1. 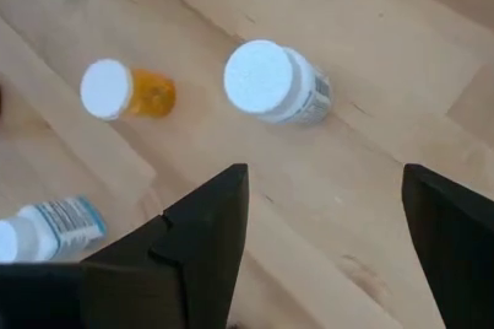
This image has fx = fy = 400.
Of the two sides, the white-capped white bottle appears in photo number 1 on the left.
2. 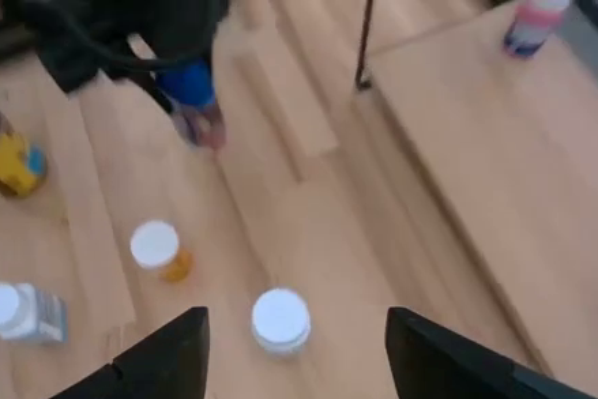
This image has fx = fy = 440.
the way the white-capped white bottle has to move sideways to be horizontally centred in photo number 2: right.
